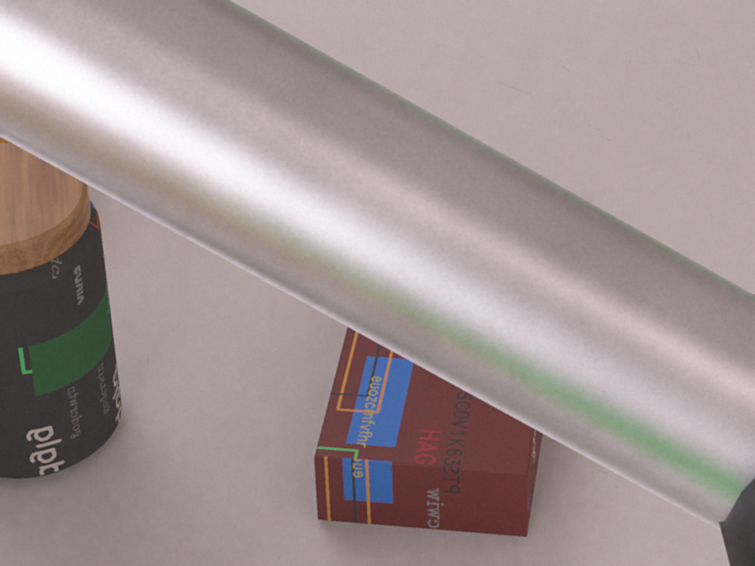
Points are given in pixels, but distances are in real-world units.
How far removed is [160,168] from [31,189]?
0.51 m

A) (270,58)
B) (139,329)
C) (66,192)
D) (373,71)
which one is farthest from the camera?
(373,71)

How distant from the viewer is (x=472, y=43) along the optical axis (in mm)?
1379

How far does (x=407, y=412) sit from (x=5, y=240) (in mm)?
183

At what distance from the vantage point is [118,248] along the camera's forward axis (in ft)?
4.09

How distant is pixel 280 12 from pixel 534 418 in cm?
83.9

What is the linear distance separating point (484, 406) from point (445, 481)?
42 mm

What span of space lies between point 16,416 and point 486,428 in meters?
0.20

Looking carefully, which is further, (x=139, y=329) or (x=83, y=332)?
(x=139, y=329)

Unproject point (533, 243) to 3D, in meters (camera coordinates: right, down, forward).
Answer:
(0.035, -0.009, 0.578)

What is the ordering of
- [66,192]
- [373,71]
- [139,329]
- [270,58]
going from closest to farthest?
[270,58] < [66,192] < [139,329] < [373,71]

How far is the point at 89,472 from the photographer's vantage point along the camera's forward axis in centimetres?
112.0

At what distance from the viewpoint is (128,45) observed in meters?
0.56

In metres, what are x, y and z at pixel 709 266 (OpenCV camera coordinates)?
(0.156, -0.008, 1.221)

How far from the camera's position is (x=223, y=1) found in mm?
584

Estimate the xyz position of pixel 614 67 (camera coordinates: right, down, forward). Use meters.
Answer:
(0.123, -0.112, 1.357)

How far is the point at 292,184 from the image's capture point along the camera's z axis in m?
0.57

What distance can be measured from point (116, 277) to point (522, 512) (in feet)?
0.85

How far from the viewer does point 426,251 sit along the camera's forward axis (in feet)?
1.88

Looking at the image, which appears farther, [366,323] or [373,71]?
[373,71]

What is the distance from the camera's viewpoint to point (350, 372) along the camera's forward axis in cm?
111.1

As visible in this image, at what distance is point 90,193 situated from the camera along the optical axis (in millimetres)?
1282
